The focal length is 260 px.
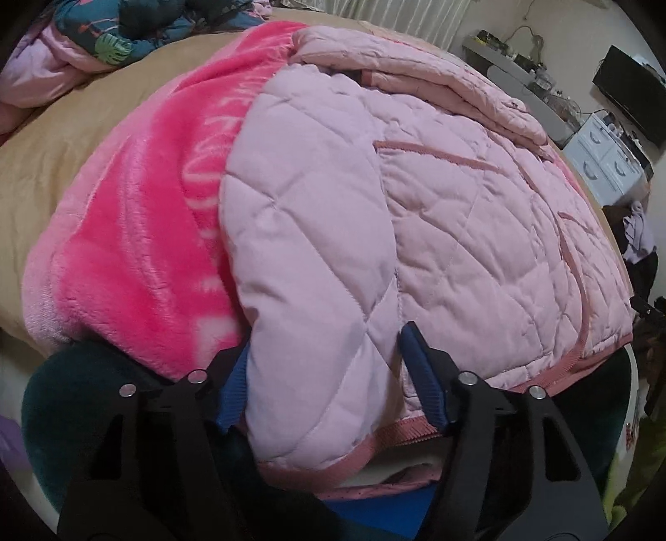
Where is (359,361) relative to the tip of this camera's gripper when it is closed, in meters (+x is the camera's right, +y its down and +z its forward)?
(0.011, 0.004, -0.033)

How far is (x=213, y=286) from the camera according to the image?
0.113 meters

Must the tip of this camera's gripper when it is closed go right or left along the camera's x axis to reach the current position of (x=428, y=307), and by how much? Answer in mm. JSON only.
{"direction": "right", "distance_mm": 50}

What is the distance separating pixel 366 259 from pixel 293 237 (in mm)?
34

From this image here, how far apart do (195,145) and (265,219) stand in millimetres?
118

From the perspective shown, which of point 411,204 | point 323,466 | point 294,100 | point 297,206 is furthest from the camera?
point 294,100

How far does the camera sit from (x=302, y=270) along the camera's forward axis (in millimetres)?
101

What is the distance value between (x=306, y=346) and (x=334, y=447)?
0.136ft

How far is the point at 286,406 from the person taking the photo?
7.8cm

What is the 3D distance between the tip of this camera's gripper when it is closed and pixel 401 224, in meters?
0.069

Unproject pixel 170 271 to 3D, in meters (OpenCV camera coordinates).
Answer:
(-0.077, 0.003, 0.105)

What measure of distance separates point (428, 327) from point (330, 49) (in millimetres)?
322

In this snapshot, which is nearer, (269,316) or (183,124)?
(269,316)

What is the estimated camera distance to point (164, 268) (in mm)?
104

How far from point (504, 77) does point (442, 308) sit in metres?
2.590

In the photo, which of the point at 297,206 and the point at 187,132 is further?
the point at 187,132

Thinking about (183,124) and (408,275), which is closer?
(408,275)

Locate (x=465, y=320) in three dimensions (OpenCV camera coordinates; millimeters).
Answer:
(71, 29, 121)

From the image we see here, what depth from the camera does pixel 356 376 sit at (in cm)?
9.4

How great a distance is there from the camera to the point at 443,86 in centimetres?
26.0

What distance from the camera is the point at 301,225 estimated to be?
11.0 cm

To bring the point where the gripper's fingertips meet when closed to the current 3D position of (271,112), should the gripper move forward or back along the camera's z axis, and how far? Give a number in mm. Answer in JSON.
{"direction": "forward", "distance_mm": 23}

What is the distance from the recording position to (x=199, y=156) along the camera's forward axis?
0.156m

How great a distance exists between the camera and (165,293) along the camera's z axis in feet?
0.330

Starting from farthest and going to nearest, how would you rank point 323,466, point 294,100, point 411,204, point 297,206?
point 294,100, point 411,204, point 297,206, point 323,466

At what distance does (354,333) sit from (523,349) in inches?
4.86

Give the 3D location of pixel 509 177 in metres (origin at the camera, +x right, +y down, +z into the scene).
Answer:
(0.179, -0.089, 0.203)
